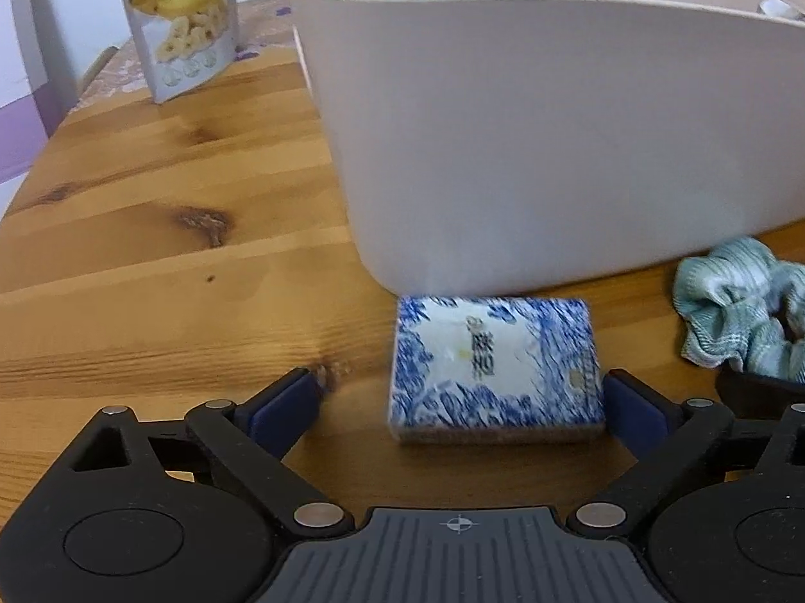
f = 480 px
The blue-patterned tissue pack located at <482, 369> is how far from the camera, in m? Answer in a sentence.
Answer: The distance between the lens and the blue-patterned tissue pack located at <482, 369> is 0.139 meters.
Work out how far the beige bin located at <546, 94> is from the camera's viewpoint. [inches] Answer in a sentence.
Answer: Along the camera's viewing axis, the beige bin located at <546, 94> is 4.0 inches out.
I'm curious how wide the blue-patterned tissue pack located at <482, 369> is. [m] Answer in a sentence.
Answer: To fit around the blue-patterned tissue pack located at <482, 369>, the fingers should spread 0.062 meters.
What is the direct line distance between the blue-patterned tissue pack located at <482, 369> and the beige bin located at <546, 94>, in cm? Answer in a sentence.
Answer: A string stretched from the blue-patterned tissue pack located at <482, 369> to the beige bin located at <546, 94> would measure 8.0 centimeters.
